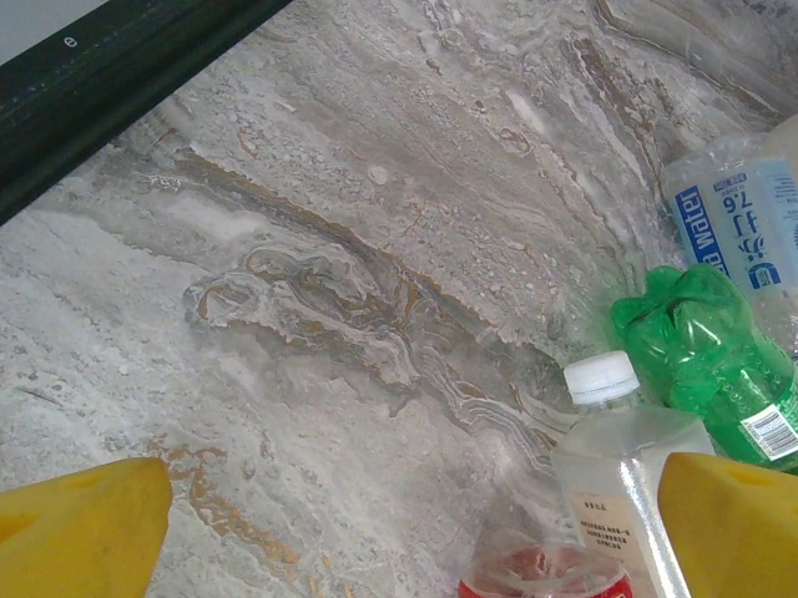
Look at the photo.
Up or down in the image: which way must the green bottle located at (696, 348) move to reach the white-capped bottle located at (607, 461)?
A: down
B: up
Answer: A
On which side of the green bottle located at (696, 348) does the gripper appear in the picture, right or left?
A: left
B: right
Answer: A
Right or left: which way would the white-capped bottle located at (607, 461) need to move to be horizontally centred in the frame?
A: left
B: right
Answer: A
